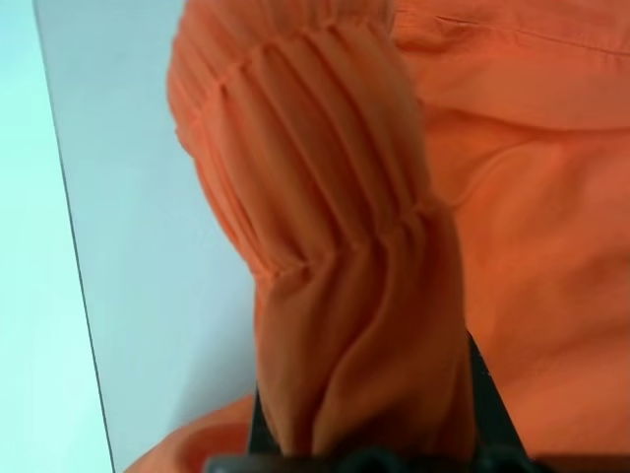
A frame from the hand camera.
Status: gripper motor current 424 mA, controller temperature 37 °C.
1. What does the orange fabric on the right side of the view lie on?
The orange fabric lies on a pale, plain surface.
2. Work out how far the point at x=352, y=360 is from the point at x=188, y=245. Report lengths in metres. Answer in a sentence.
My estimate is 0.199 m.
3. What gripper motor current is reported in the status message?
424 mA
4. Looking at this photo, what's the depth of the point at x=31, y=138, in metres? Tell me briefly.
0.328 m from the camera.
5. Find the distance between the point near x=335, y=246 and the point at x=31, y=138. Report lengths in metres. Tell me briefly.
Close to 0.360 m.
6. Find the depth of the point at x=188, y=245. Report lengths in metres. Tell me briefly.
Somewhere near 0.250 m.
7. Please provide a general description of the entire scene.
Orange fabric, possibly a garment, is spread across a pale surface, with one gathered portion raised close to the camera. Dark parts, apparently belonging to a gripper, are partly visible behind the raised fabric at the bottom of the view. A lighter, pale turquoise area lies along the left side.
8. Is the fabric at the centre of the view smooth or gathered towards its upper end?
The fabric is gathered into pleats towards its upper end.
